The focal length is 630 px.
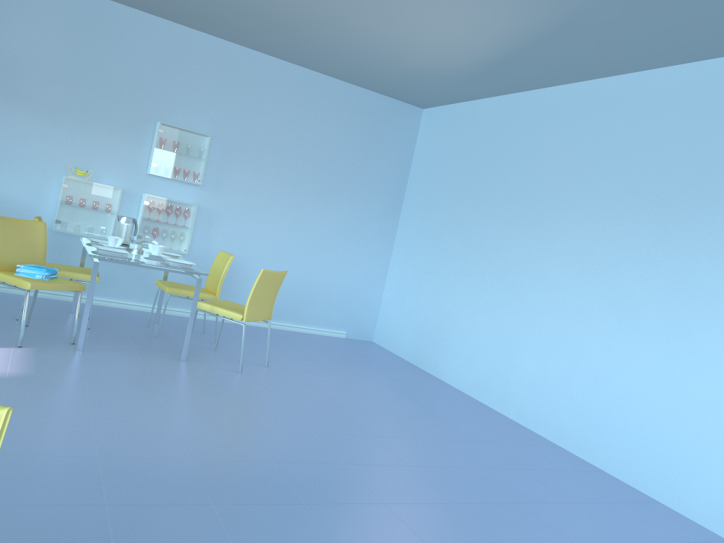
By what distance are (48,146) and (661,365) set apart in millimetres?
4733

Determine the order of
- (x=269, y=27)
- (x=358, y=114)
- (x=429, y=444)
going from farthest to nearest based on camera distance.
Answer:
(x=358, y=114)
(x=269, y=27)
(x=429, y=444)

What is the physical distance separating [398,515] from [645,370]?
1860 mm

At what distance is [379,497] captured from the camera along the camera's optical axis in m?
2.57

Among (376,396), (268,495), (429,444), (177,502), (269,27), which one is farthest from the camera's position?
(269,27)

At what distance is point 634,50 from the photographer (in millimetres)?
3825

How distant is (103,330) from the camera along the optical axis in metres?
4.48

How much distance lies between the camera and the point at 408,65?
513 cm

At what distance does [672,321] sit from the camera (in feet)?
11.3

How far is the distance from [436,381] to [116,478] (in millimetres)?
3376

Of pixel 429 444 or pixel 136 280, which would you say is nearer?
pixel 429 444

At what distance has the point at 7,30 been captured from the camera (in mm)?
4831

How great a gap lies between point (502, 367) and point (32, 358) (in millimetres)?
3115

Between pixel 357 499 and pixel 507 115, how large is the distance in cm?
375

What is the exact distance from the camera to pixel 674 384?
335 cm

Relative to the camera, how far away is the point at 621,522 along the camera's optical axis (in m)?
2.89

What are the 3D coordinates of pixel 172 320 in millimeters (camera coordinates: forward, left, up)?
(5415, 1633, -424)

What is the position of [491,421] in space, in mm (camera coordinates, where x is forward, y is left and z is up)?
(4284, -882, -1022)

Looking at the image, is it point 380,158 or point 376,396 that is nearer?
point 376,396

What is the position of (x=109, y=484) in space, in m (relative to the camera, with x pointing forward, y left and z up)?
(2.18, 0.88, -0.74)

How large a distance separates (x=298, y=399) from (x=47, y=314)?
2135mm

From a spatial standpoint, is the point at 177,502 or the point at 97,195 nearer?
the point at 177,502

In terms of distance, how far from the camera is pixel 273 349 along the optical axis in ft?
16.7
